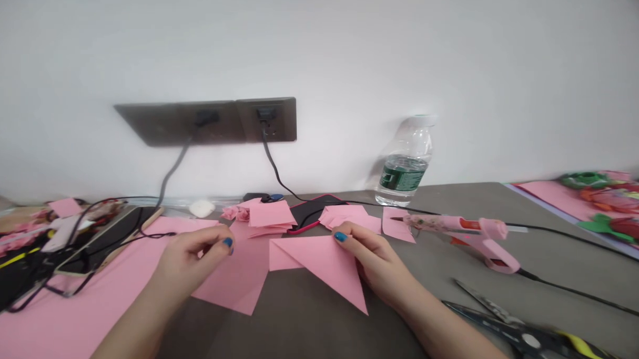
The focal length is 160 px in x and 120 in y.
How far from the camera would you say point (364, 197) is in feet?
1.32

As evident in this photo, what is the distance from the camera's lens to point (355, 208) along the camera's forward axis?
1.138ft

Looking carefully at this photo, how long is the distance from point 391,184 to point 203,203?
37.2 centimetres

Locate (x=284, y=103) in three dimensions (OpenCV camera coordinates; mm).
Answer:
(-50, -144, 225)

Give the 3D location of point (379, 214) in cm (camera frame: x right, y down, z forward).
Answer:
(11.0, 8.8, 34.1)

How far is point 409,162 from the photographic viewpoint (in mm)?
309

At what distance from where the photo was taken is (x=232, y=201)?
0.35 m

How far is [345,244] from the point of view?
20.3 centimetres

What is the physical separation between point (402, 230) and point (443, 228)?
0.06 m

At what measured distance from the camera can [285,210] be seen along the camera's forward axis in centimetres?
31.0

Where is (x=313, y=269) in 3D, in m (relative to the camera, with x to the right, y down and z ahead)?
(-0.008, 0.133, 0.188)

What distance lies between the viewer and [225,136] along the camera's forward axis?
0.24 metres

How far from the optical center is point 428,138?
28.1 cm

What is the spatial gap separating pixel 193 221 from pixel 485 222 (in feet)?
1.46

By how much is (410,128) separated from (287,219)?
27.7 centimetres

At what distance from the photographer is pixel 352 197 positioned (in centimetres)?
40.2
